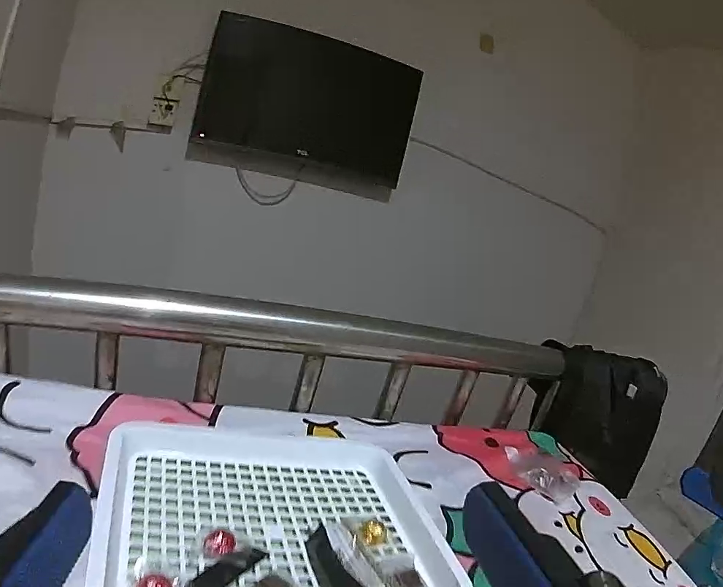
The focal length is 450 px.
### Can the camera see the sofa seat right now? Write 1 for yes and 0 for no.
0

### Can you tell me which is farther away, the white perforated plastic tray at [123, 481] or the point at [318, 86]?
The point at [318, 86], I'd say.

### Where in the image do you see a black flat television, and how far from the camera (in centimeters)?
[305, 101], 141.7 cm

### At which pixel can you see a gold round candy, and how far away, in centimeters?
[372, 532], 38.2 cm

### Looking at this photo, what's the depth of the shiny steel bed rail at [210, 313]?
51.7 cm or so.

